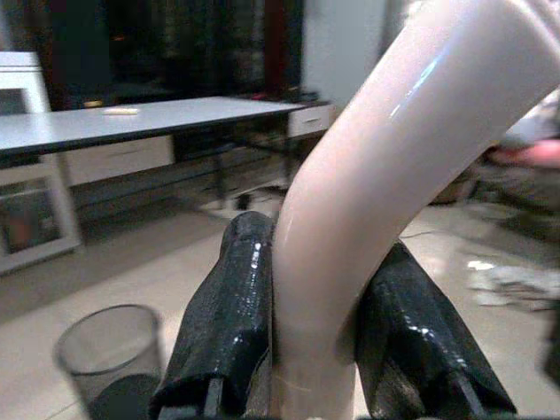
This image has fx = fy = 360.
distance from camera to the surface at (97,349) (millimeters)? ~865 mm
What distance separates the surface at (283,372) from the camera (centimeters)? ~7.6 cm
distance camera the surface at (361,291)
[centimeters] ~6.6 cm
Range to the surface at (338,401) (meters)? ~0.083 m
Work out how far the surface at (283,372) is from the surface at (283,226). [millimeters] ~32 mm
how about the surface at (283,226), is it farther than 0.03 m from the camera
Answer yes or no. Yes
